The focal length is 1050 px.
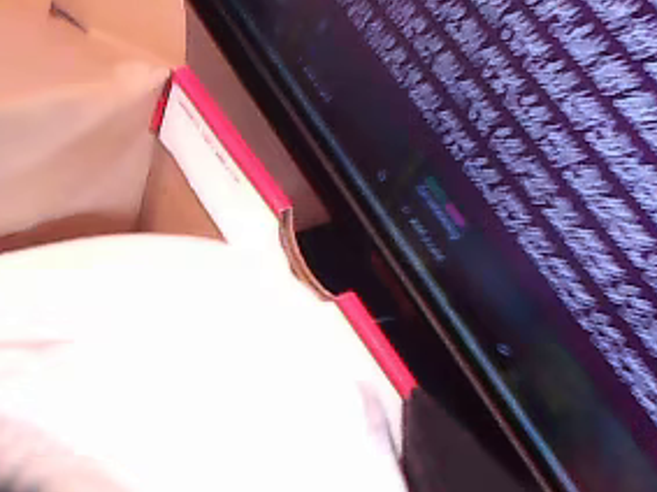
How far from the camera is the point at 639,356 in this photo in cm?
32.2

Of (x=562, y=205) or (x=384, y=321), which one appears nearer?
(x=562, y=205)

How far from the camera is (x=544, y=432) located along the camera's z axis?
356 millimetres

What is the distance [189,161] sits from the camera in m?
0.434

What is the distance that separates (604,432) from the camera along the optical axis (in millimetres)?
337

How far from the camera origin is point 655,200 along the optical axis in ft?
1.009

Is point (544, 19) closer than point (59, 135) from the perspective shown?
Yes

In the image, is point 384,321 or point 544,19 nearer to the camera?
point 544,19

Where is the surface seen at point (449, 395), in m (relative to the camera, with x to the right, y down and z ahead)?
(0.044, 0.054, 0.383)

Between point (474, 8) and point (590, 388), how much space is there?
0.425ft

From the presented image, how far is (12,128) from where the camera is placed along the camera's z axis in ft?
1.291

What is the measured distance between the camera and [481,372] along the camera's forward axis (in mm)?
372

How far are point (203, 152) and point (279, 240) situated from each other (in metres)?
0.055

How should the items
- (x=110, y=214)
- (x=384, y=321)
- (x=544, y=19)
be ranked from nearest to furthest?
(x=544, y=19)
(x=384, y=321)
(x=110, y=214)

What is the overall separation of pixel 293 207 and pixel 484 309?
3.37 inches

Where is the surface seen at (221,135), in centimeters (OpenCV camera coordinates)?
(-4.2, -4.3, 41.2)

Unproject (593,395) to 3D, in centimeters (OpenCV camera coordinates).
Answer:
(8.4, 4.8, 33.8)

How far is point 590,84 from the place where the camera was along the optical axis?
317 millimetres

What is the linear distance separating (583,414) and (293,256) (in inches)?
4.64

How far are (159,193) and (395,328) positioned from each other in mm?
132

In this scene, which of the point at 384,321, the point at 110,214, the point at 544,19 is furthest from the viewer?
the point at 110,214

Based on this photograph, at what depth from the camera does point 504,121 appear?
34.5 cm

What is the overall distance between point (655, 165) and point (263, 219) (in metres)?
0.154
